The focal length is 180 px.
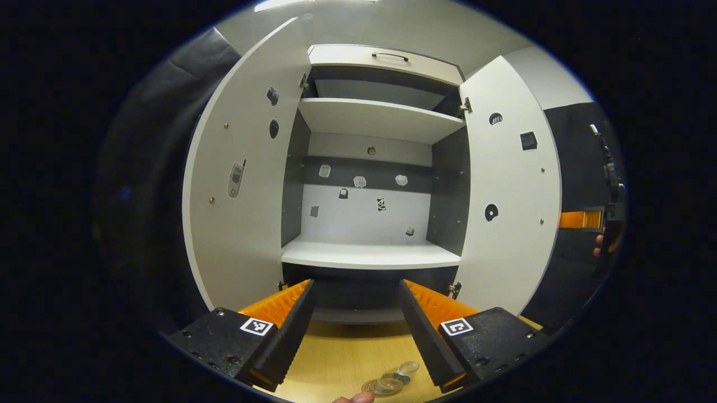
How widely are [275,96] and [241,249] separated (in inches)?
11.23

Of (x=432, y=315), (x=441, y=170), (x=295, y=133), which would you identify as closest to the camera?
(x=432, y=315)

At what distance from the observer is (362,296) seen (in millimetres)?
525

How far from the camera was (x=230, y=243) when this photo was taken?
0.571 feet

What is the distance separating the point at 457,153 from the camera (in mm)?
487

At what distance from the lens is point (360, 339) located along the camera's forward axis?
1.346 feet

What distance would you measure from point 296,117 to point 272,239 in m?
0.370

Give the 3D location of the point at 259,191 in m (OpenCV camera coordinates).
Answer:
(-0.155, -0.024, 0.252)

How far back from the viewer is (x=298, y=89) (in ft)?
1.097

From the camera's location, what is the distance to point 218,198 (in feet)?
0.494

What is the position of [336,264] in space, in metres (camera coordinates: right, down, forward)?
(-0.047, 0.153, 0.382)

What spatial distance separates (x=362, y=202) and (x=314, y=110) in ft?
1.315

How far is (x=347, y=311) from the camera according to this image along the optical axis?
0.429 meters

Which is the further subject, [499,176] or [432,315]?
[499,176]

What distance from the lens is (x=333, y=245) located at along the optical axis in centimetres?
52.9

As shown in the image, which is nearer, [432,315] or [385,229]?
[432,315]

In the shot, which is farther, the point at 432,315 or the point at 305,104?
the point at 305,104

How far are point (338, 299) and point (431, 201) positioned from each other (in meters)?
0.534

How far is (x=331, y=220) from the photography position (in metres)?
0.656

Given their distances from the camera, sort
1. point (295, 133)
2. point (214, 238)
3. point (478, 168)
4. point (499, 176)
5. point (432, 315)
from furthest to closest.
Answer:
point (295, 133), point (478, 168), point (499, 176), point (214, 238), point (432, 315)

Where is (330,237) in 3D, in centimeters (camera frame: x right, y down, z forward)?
(-10.3, 13.8, 66.0)

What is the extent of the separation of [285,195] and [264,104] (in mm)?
291

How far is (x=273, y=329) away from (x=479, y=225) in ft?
1.426
